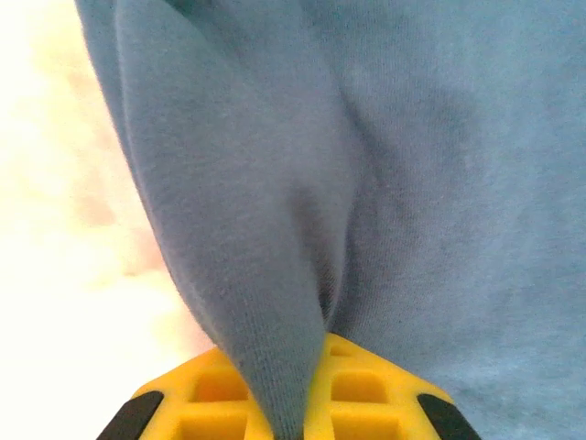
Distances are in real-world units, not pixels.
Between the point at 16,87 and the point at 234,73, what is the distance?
104mm

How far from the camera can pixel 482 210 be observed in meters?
0.13

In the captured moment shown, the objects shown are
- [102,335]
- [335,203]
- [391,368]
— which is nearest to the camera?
[391,368]

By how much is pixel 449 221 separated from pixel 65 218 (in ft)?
0.51

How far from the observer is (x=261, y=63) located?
0.14m

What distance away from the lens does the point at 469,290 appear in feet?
0.42

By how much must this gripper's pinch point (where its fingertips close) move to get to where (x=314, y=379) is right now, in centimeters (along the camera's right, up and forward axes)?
(0.5, 0.4, -2.4)

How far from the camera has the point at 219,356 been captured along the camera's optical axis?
0.08 m

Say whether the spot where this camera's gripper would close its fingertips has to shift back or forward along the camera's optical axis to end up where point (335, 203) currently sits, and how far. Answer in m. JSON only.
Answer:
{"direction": "forward", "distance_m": 0.033}

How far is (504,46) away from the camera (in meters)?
0.13

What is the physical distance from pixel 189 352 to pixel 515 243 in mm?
130

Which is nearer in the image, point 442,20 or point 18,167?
point 442,20

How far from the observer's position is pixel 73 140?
0.497 feet

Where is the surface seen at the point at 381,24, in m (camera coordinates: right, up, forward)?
(0.035, 0.074, 0.134)

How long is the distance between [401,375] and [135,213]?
11.9 centimetres

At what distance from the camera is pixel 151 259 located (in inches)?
5.75

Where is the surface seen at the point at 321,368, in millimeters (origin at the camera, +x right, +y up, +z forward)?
(7, -30, 73)

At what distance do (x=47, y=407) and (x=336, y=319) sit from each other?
0.430 ft

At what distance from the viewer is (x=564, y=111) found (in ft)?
0.43

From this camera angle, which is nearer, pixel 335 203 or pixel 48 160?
pixel 335 203

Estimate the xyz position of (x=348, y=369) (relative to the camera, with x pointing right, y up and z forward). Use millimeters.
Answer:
(12, -30, 73)

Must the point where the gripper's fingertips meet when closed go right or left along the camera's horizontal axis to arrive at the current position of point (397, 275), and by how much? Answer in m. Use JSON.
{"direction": "right", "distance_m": 0.039}

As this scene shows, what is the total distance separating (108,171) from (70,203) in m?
0.02

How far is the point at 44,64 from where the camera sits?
15.4 cm

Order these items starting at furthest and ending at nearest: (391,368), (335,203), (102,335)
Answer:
(102,335) → (335,203) → (391,368)

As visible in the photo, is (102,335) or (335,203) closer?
(335,203)

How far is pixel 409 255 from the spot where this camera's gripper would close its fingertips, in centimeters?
6.0
